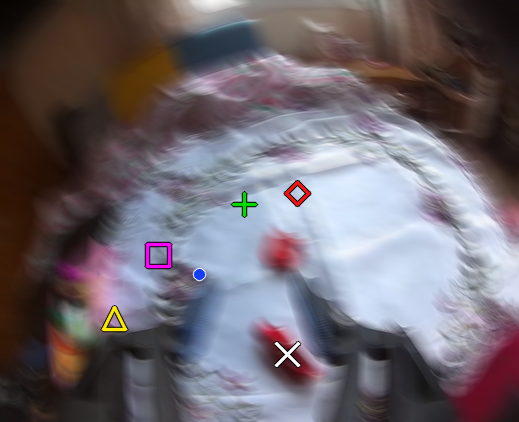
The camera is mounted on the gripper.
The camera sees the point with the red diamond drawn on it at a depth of 28.8 cm.
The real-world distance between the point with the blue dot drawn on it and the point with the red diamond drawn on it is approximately 18.1 cm.
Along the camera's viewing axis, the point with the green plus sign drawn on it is 30.5 cm out.
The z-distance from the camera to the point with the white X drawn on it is 15.4 cm.
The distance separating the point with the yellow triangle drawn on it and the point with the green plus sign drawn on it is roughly 28.5 cm.
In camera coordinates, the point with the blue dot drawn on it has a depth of 25.5 cm.
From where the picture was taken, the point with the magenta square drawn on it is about 29.3 cm away.
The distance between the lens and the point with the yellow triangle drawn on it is 23.7 cm.
